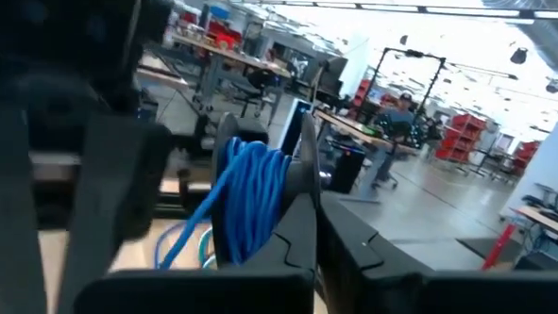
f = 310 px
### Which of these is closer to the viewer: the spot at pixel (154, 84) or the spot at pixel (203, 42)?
The spot at pixel (154, 84)

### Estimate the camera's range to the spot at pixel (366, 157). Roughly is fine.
11 feet

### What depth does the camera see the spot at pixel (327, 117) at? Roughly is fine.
11 feet

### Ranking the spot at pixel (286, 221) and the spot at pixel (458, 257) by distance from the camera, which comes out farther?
The spot at pixel (458, 257)

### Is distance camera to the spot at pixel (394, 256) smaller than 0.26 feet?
Yes

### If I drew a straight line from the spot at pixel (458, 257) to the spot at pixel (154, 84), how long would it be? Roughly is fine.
9 feet

